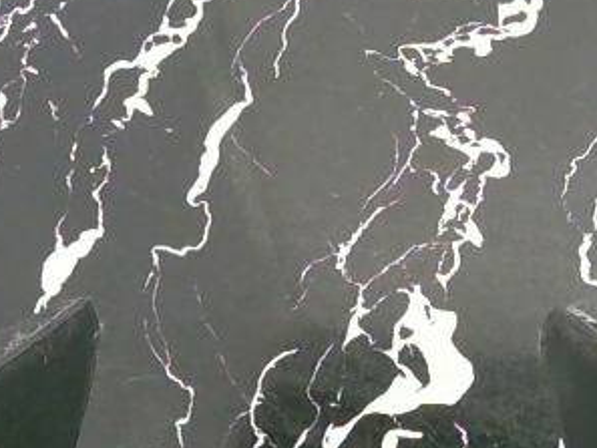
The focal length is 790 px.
The z-distance from the camera to pixel 595,348 is 5 inches.
The range from the camera to pixel 183,95 is 12 inches.
The depth at pixel 362,388 is 9 inches.
The distance between the lens and pixel 202,211 is 11 inches.
